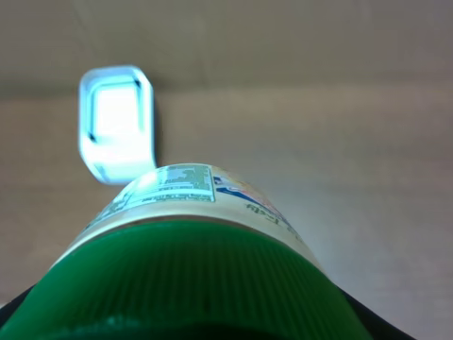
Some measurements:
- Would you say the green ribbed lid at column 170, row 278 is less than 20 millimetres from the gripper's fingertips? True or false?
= false
